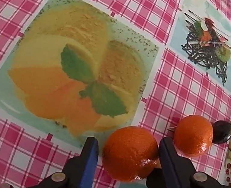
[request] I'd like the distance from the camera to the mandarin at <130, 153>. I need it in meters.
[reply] 0.112
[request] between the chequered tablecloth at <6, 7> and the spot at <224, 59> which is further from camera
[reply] spot at <224, 59>
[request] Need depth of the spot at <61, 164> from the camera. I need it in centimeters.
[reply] 12.5
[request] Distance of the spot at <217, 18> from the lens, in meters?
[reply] 0.225
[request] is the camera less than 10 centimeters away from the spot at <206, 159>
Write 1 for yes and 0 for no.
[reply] 0
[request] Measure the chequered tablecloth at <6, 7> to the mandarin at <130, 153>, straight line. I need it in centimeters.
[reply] 15.3
